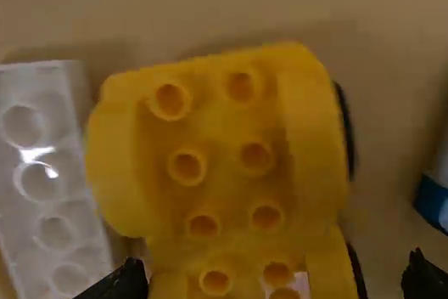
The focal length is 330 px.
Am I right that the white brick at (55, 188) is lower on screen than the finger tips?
No.

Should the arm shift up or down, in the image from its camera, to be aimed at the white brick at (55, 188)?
Up.

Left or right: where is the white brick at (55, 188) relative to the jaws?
Left.

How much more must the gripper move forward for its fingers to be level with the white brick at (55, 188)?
0.7 cm.

